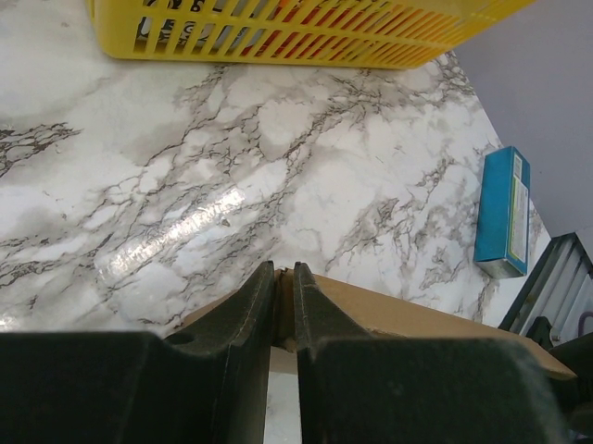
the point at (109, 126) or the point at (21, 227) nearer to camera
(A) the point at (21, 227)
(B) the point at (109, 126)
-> (A) the point at (21, 227)
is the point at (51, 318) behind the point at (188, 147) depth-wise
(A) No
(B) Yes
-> (A) No
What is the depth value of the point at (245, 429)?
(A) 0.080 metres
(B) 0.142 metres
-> (A) 0.080 metres
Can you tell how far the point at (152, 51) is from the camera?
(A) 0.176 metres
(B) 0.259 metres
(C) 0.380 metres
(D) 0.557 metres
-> (B) 0.259 metres
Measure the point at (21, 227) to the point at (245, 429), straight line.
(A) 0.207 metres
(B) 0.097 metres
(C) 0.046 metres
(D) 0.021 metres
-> (A) 0.207 metres
